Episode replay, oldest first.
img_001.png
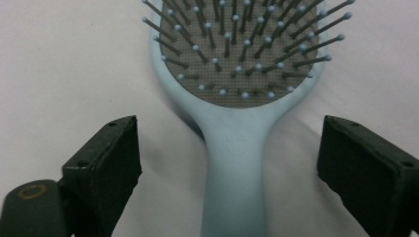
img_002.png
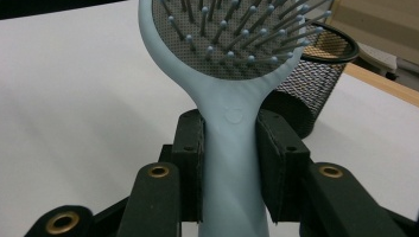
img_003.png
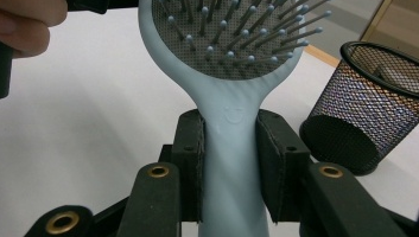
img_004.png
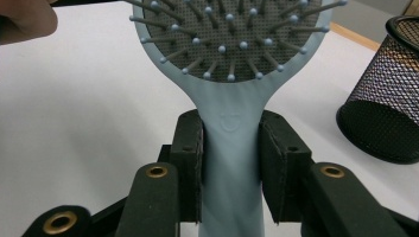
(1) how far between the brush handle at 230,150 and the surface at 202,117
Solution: 0.6 inches
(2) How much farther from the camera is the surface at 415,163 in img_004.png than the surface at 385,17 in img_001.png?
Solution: 4.4 inches
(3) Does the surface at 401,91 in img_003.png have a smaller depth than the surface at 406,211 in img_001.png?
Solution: no
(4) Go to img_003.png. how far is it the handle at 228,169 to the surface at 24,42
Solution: 5.3 inches
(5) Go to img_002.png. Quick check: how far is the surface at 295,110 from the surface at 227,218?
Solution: 7.2 inches
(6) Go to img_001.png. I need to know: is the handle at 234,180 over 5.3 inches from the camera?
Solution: no
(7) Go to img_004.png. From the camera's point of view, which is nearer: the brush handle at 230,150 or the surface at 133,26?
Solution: the brush handle at 230,150
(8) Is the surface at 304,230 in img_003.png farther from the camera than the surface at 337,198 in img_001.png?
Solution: no
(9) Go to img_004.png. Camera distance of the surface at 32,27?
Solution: 4.8 inches
